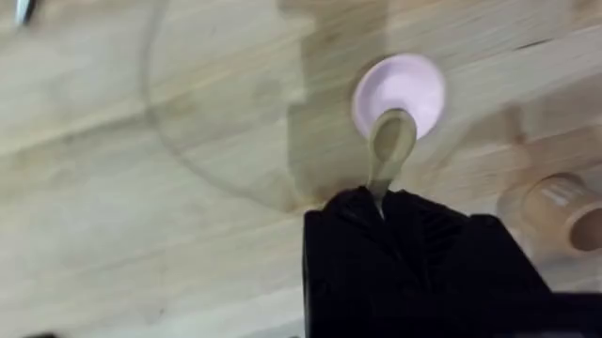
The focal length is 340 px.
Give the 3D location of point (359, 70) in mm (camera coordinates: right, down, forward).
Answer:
(55, -90, 304)

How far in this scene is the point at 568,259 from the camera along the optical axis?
1.248 feet

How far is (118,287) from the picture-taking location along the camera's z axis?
0.376 metres

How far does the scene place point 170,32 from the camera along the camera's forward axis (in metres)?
0.288

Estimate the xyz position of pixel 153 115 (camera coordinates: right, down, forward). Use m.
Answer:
(-0.132, -0.052, 0.313)

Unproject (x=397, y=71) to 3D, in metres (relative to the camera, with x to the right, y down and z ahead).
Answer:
(0.086, -0.088, 0.298)

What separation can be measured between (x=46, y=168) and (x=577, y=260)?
56.3 cm

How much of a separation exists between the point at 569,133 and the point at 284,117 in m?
0.274

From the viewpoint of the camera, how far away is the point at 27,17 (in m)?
0.281

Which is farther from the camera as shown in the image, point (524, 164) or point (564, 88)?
point (524, 164)

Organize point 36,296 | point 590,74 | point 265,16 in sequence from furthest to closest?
point 36,296 → point 590,74 → point 265,16

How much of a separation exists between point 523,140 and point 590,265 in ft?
0.597

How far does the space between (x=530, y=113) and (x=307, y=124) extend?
21.0 cm

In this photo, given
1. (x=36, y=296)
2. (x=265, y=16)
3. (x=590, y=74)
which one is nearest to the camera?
(x=265, y=16)

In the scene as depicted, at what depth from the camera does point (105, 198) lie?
1.116 feet

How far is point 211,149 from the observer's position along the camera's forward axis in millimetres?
326

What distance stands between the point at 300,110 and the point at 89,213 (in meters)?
0.236

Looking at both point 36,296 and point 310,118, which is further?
point 36,296

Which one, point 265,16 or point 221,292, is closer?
point 265,16

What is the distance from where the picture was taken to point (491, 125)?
1.064 feet

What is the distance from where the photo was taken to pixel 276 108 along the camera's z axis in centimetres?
31.3

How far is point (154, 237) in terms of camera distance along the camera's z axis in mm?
356

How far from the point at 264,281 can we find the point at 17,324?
11.28 inches
